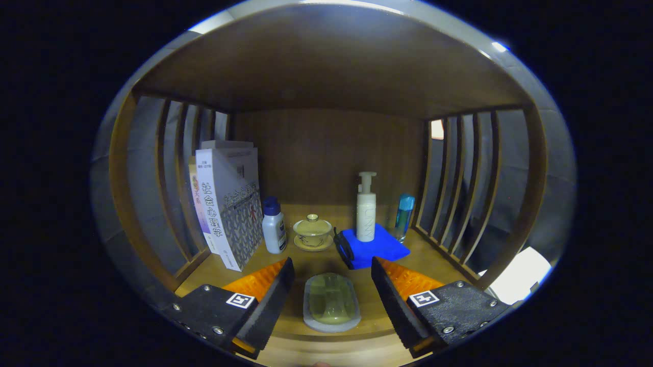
(1) Range to the wooden tabletop near (368,285)? Round it.
Solution: 24 cm
(2) Range to the white pump bottle near (366,206)? Round it.
Solution: 35 cm
(3) Range to the small white bottle near (274,226)? Round it.
Solution: 30 cm
(4) Range to the blue cloth near (377,247)? Round it.
Solution: 33 cm
(5) Range to the spot at pixel (272,211)? Round it.
Solution: 30 cm
